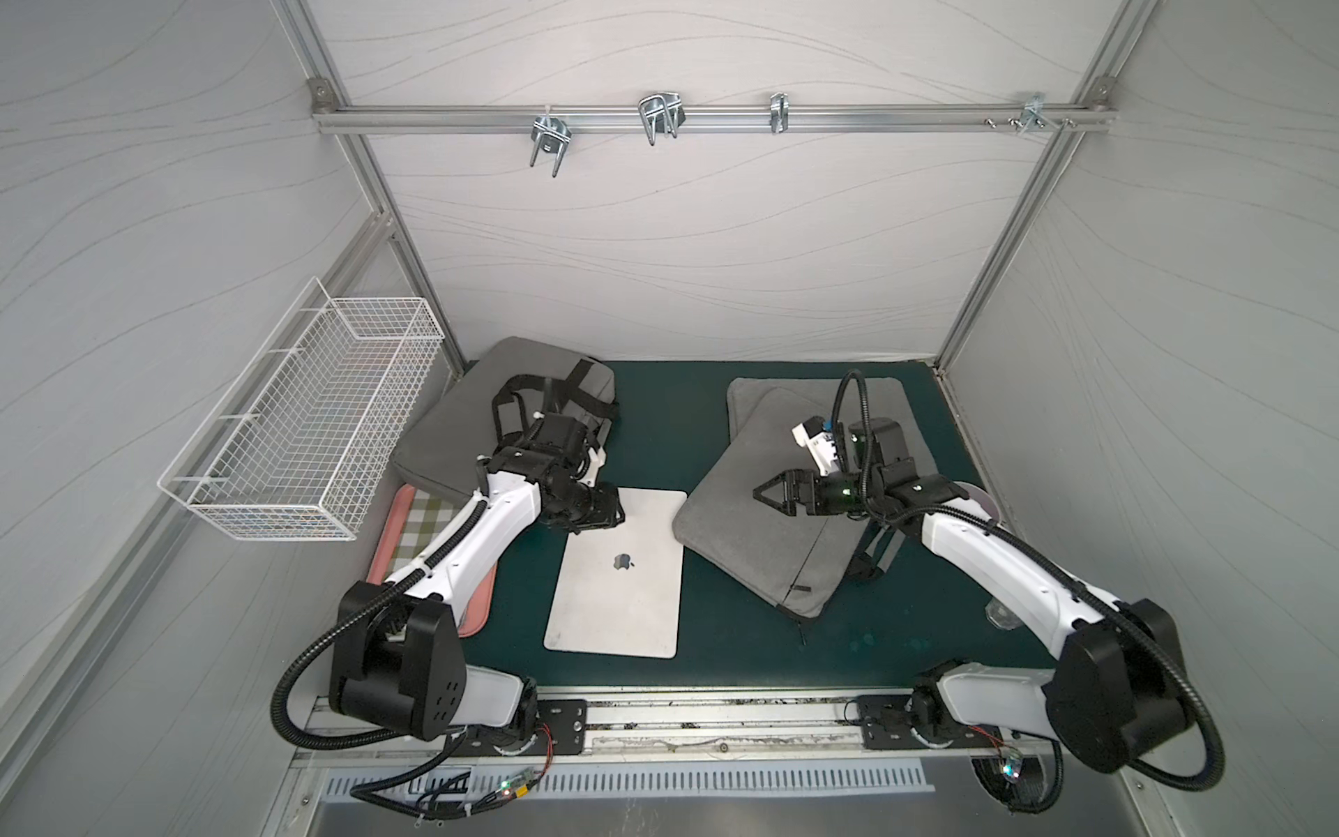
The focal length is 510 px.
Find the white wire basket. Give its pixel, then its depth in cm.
(301, 444), 69.7 cm
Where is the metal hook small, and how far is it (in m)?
(778, 118), 0.797 m
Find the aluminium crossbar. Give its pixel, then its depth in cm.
(328, 117), 77.9 cm
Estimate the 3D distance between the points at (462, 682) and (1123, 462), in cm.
94.1
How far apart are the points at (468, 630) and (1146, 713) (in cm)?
85.4
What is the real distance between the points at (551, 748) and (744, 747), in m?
0.278
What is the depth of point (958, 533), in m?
0.552
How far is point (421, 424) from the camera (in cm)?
104.8
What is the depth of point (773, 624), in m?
0.854
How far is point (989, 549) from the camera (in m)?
0.524
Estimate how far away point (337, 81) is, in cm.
78.7
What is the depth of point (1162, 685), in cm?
41.5
